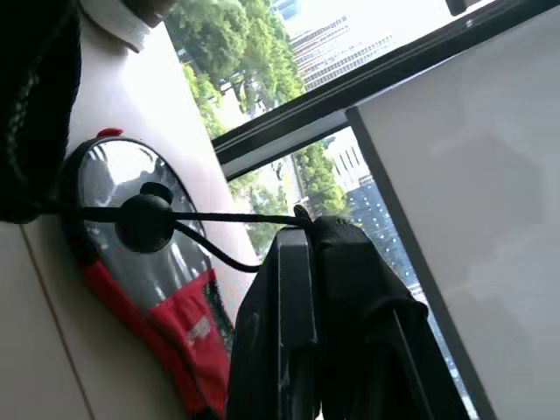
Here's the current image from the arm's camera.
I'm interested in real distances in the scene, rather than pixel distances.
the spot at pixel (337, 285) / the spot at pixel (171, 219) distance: 8.7 cm.
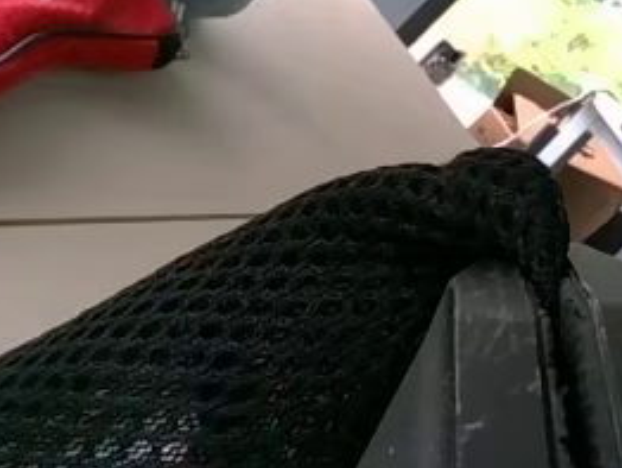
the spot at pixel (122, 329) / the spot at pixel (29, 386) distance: 1.3 cm.
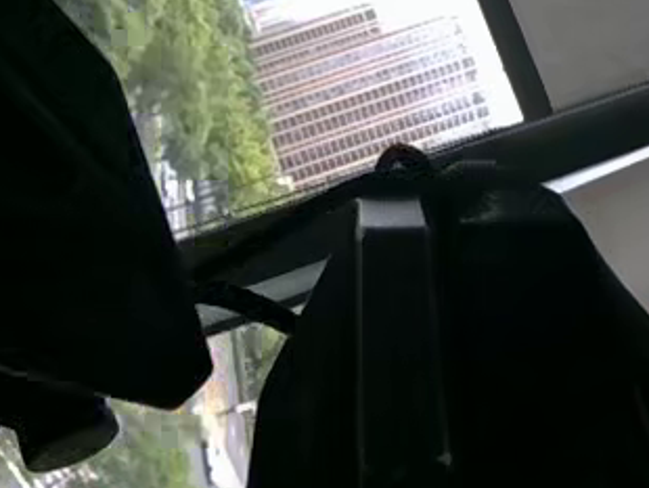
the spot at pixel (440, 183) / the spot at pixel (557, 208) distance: 1.2 cm.
